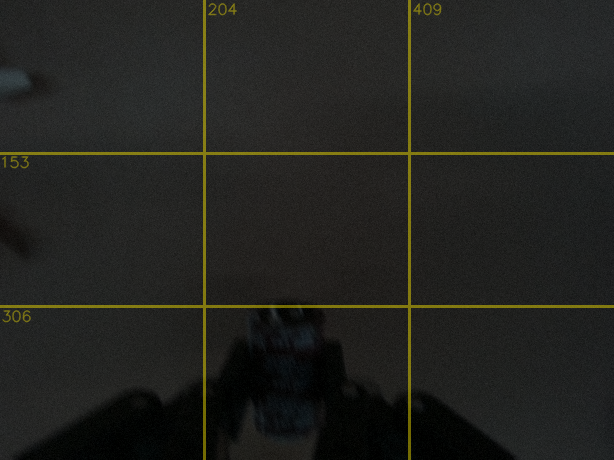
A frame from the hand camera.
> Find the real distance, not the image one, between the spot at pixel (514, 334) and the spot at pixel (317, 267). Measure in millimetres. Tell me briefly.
approx 117 millimetres
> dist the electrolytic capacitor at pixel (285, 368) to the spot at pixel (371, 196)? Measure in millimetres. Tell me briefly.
Best guess: 96 millimetres.
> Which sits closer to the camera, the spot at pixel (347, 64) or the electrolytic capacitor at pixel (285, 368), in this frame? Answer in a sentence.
The electrolytic capacitor at pixel (285, 368) is nearer the lens.
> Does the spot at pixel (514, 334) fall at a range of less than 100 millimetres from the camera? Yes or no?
No
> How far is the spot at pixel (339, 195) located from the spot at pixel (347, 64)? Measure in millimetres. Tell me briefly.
Roughly 61 millimetres in a straight line.
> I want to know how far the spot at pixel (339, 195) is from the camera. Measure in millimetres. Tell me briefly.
Roughly 188 millimetres.
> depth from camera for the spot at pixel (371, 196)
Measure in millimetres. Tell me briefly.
187 millimetres from the camera.
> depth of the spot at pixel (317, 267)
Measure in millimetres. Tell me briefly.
Looks like 200 millimetres.
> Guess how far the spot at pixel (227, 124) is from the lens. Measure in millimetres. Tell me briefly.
Maybe 180 millimetres.
